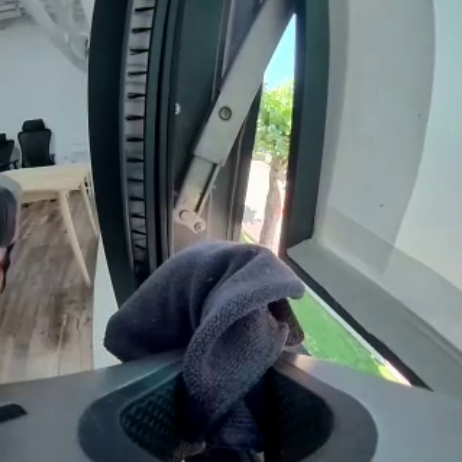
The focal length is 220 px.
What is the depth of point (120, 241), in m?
0.19
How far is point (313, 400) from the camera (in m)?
0.07
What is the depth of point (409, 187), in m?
0.14
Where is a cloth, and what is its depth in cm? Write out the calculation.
Position in the image: (215, 300)
Edges: (184, 383), (293, 274)
Apparent size = sqrt((293 - 184)^2 + (383 - 274)^2) = 154 px
Actual size ≈ 6.5 cm
Depth = focal length * actual size / apparent size = 220 * 6.5 / 154 = 9.3 cm
